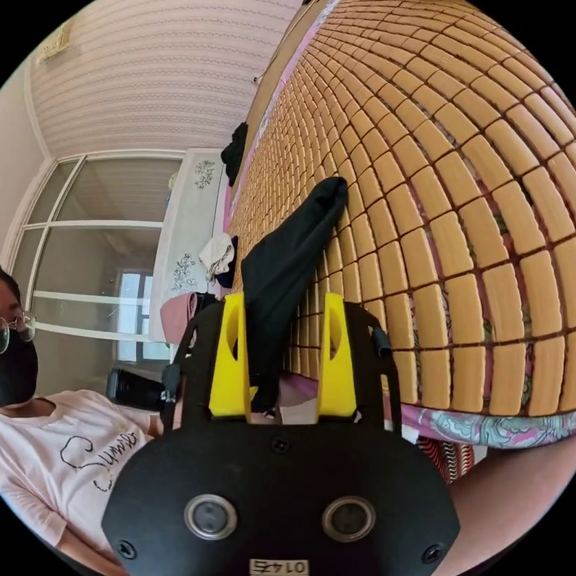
real distance the spot at pixel (168, 298) to the spot at pixel (271, 162): 1.221 meters
farther from camera (the spot at pixel (372, 179) vs the spot at pixel (230, 202)): The spot at pixel (230, 202)
the spot at pixel (162, 180) camera range: 1.736 meters
closest between the spot at pixel (168, 298) and the spot at pixel (390, 321): The spot at pixel (390, 321)
depth at the spot at pixel (363, 214): 0.169 meters
